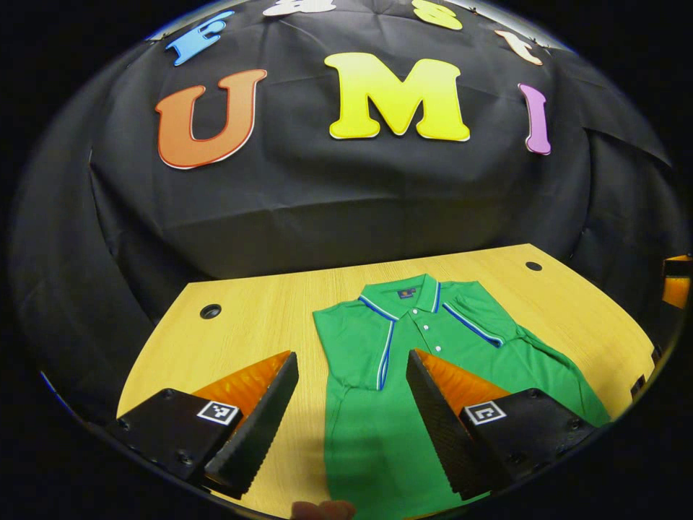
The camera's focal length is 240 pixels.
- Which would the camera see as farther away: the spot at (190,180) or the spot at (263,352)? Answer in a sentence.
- From the camera's viewpoint, the farther of the spot at (190,180) and the spot at (263,352) is the spot at (190,180).
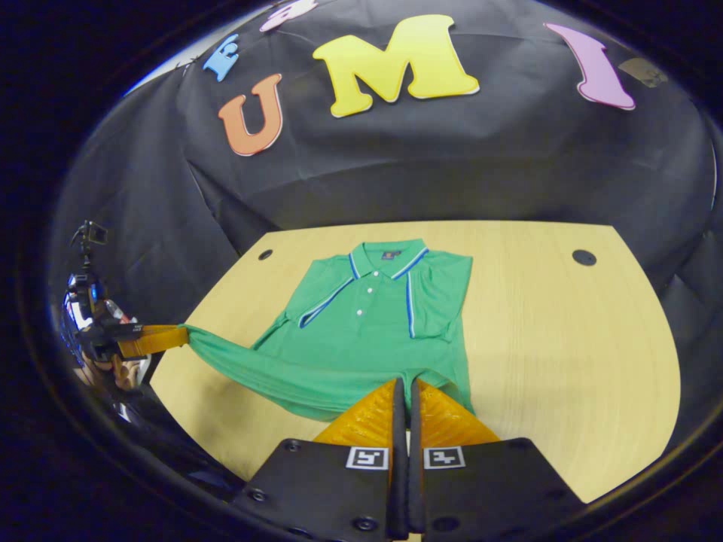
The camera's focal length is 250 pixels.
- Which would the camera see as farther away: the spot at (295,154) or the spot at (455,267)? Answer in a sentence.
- From the camera's viewpoint, the farther of the spot at (295,154) and the spot at (455,267) is the spot at (295,154).
